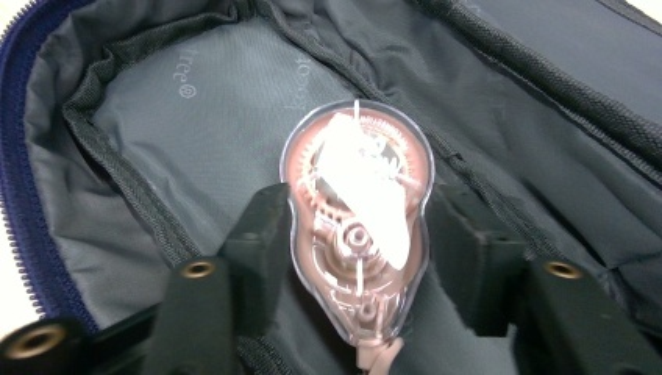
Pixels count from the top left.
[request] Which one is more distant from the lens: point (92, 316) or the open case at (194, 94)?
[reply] Between point (92, 316) and the open case at (194, 94), the object deeper in the scene is the open case at (194, 94).
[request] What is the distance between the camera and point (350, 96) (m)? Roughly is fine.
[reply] The estimated depth of point (350, 96) from the camera is 0.14 m.
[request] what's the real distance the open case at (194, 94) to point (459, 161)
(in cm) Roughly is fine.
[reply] Straight-line distance, the open case at (194, 94) to point (459, 161): 11 cm.
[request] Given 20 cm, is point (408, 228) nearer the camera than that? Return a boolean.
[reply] True
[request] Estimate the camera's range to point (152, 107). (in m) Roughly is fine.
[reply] Point (152, 107) is at a depth of 0.13 m.
